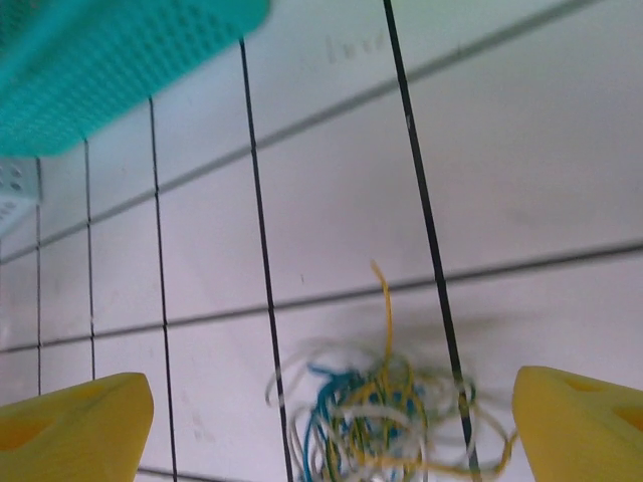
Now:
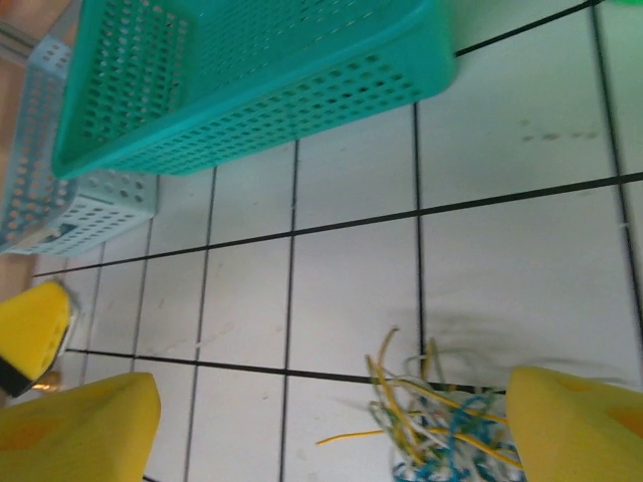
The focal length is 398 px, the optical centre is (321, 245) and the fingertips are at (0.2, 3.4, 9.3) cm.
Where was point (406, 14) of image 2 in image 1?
out of view
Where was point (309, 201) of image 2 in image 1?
[167, 156]
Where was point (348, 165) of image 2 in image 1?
[194, 113]
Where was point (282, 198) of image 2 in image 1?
[145, 158]
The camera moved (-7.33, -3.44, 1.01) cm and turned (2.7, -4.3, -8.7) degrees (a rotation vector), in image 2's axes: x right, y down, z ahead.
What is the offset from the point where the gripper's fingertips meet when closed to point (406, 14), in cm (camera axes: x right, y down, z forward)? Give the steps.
Same point in image 1: out of view, so can't triangulate
Estimated depth ≈ 14.4 cm
Right of the camera = (x - centre x) * depth / focal length = (406 - 321) * 14.4 / 398 = 3.1 cm
Down from the camera = (y - centre y) * depth / focal length = (14 - 245) * 14.4 / 398 = -8.4 cm
From the fingertips = (right, down, depth) - fingertips = (3.1, -8.4, 14.4) - (0.2, 3.4, 9.3) = (2.9, -11.8, 5.1) cm
Between the fingers? no
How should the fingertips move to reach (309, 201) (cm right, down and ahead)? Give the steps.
Same point in image 1: (167, 156)
Lens distortion: small
With the camera's turn undone = (167, 156) rotated by (-2.7, 4.3, 8.7) degrees = (215, 158)
Parallax in x = 215 - 309 = -94 px
Pixels from centre = 215 - 321 = -106 px
Depth = (focal length * move right - pixels from centre * move ahead) / parallax = (398 * (-7.33) - (-106) * 1.01) / (-94) = (-2917.34 - (-107.06)) / (-94) = -2810.28 / (-94) = 29.9 cm
Right of the camera = (x - centre x) * depth / focal length = (309 - 321) * 29.9 / 398 = -0.9 cm
Down from the camera = (y - centre y) * depth / focal length = (201 - 245) * 29.9 / 398 = -3.3 cm
From the fingertips = (right, down, depth) - fingertips = (-0.9, -3.3, 29.9) - (0.2, 3.4, 9.3) = (-1.1, -6.7, 20.6) cm
Between the fingers? no
